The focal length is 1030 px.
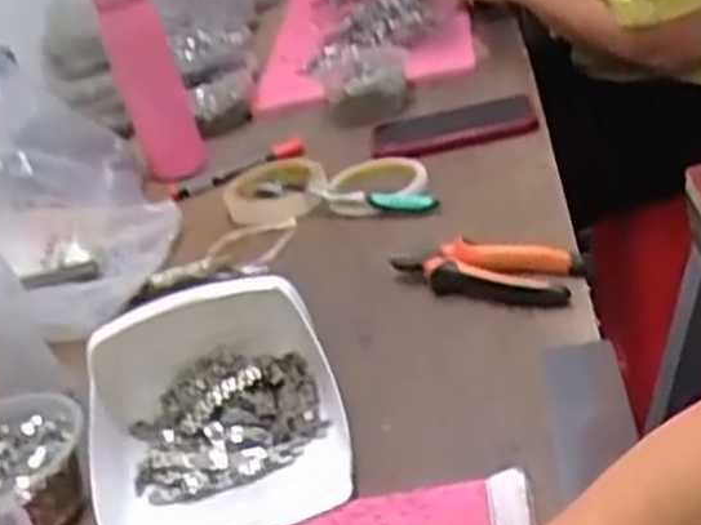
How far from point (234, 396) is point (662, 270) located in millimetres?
896

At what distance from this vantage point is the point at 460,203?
89.3cm

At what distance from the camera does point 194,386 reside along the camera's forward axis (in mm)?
679

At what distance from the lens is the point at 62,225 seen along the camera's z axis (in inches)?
39.32

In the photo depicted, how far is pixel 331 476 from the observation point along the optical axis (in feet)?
1.977

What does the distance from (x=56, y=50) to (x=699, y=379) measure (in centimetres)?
92.9

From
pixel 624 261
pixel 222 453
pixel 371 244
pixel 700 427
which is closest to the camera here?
pixel 700 427

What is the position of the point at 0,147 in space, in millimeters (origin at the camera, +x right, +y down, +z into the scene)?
(-323, -106, 977)

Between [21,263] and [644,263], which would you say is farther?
[644,263]

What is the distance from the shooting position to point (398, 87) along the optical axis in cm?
114.7

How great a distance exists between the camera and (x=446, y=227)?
86.8 centimetres

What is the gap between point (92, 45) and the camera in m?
1.381

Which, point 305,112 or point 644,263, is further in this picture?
point 644,263

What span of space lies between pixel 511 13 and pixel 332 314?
2.297ft

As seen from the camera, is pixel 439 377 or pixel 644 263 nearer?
pixel 439 377

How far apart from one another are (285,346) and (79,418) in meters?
0.145

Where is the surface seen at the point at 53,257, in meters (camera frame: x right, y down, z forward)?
(-0.271, -0.004, 0.959)

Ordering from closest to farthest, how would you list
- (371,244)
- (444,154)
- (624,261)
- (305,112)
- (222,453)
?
1. (222,453)
2. (371,244)
3. (444,154)
4. (305,112)
5. (624,261)

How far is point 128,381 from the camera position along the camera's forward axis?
27.21 inches

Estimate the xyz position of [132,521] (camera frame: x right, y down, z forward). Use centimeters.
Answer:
(-12.7, 15.1, 60.4)

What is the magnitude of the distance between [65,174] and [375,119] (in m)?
0.325

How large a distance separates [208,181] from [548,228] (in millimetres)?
417

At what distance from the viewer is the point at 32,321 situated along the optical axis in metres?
0.800
